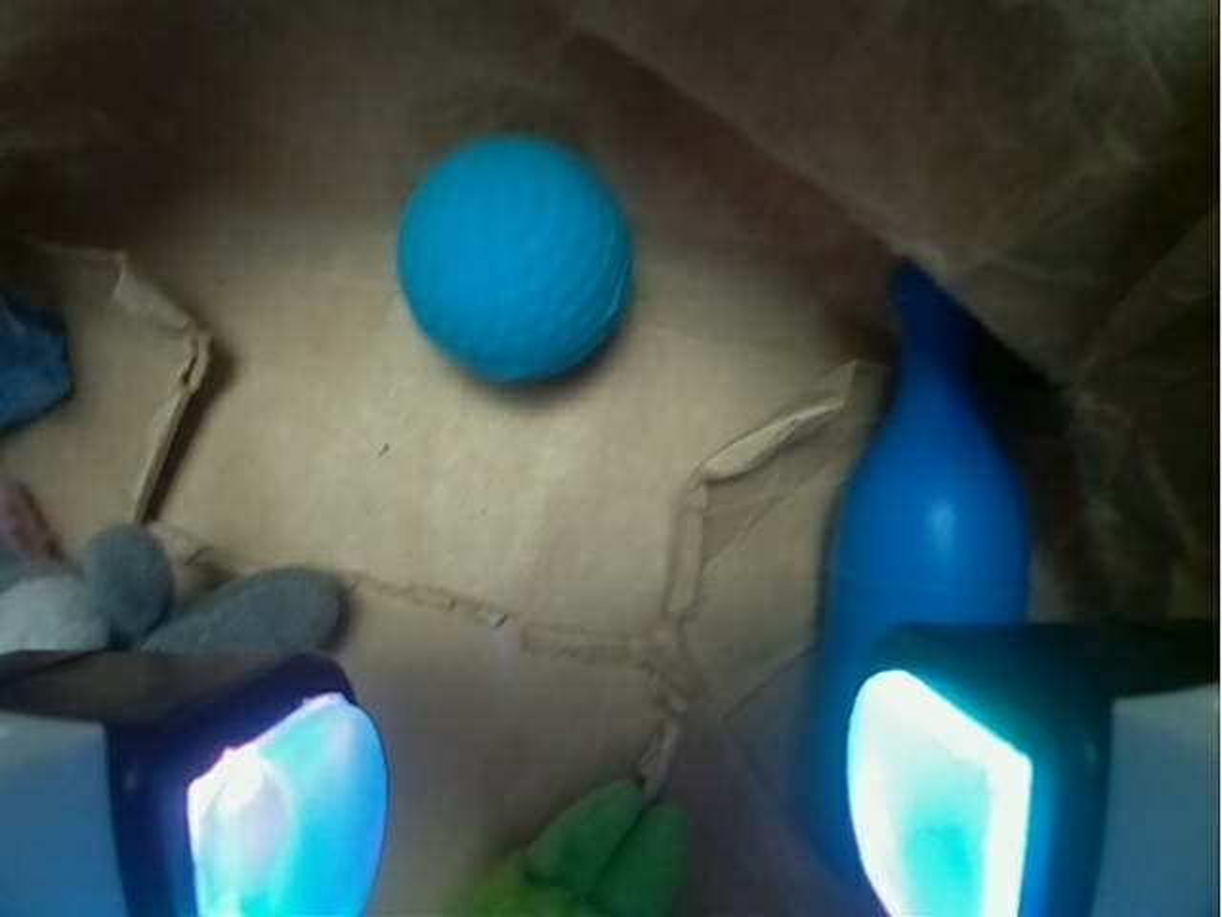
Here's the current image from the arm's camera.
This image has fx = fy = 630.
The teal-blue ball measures 4.0 centimeters across.
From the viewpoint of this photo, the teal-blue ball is 9.9 centimeters away.
